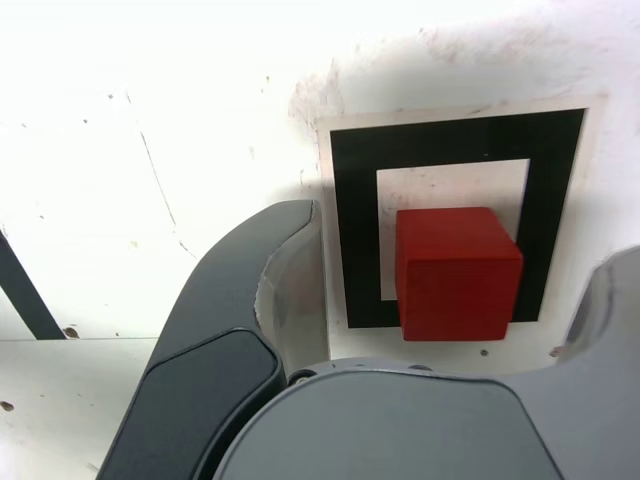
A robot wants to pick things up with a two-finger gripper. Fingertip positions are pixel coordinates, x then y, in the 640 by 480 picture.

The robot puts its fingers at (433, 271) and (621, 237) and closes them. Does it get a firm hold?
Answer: No

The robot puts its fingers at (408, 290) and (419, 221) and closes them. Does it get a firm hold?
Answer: No

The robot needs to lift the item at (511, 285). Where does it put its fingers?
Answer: [[375, 277], [519, 233]]

